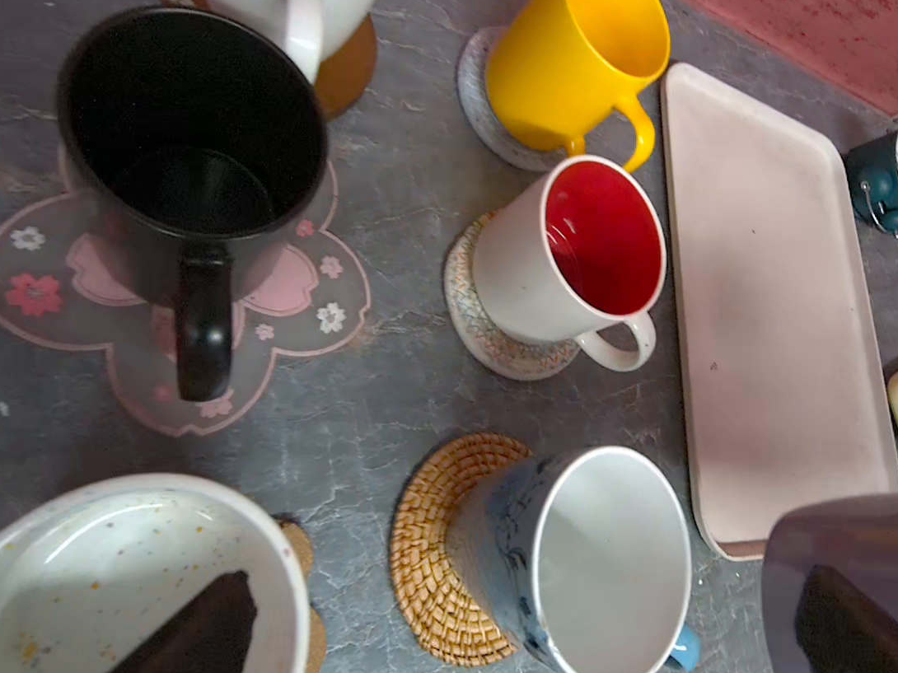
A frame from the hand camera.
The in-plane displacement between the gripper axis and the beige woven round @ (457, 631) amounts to 0.032 meters to the left and 0.187 meters down.
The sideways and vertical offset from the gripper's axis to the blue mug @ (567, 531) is 0.024 meters to the right and 0.155 meters down.
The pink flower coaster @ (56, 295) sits 0.245 meters from the gripper's fingertips.
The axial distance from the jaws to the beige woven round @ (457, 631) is 0.117 meters.
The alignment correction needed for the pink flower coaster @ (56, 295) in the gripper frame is 0.194 meters to the left and 0.021 meters down.
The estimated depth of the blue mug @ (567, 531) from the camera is 0.295 meters.
